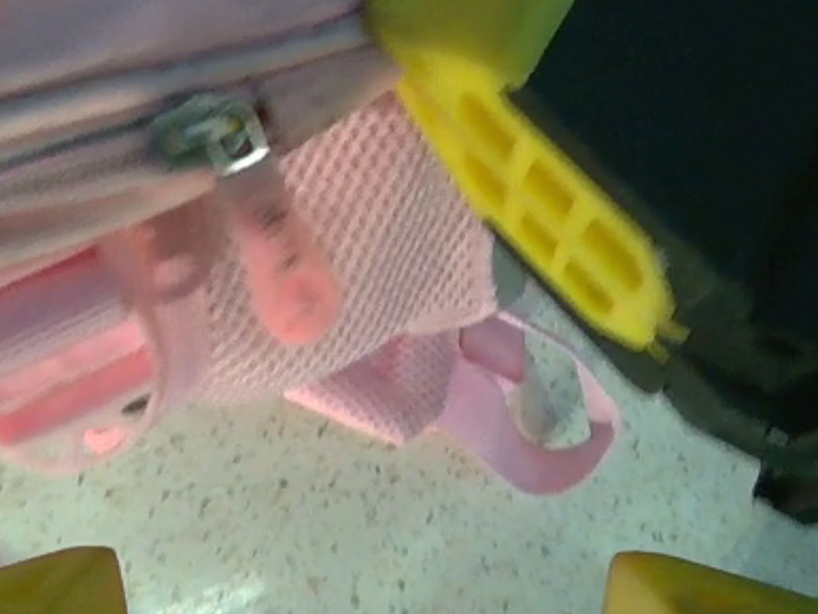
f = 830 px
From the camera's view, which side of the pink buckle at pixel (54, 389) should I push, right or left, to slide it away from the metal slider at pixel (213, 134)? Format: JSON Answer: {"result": "right"}
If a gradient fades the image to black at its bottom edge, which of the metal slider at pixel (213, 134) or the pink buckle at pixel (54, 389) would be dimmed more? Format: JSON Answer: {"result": "the pink buckle"}
